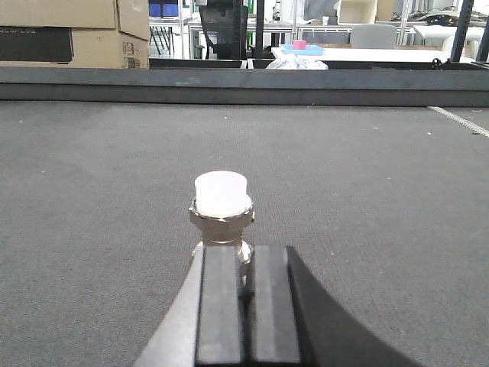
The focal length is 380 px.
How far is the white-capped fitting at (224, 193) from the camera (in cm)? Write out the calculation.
Physical size ≈ 3.7 cm
Edge pixels: (195, 195), (246, 193)
Apparent size = √((246 - 195)² + (195 - 193)²) = 51 px
Distance = focal length × physical size / apparent size = 380 × 3.7 / 51 = 27.6 cm
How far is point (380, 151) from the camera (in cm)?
63.2
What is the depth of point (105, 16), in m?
0.836
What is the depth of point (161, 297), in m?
0.310
